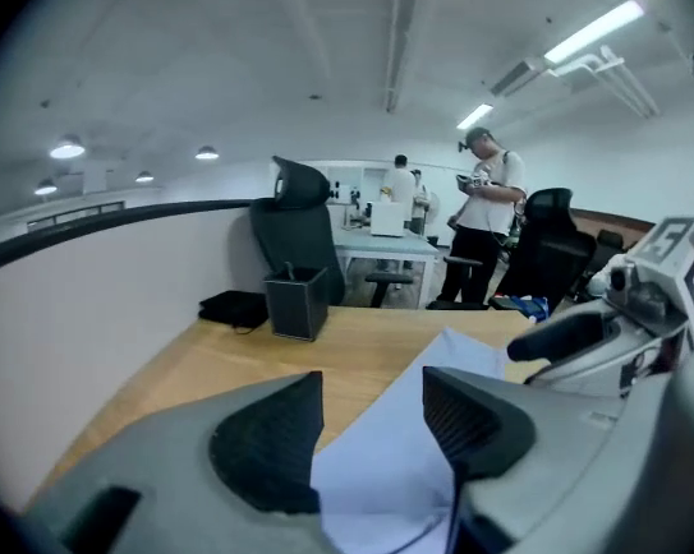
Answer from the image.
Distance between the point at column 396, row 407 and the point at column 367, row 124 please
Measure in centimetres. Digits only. 537.3
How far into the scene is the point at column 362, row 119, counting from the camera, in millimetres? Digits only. 3874
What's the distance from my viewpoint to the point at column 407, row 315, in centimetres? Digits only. 41.2
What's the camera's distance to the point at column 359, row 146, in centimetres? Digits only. 421.7
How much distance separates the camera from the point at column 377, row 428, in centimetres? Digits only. 18.6
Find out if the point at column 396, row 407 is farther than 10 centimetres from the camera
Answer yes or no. Yes.
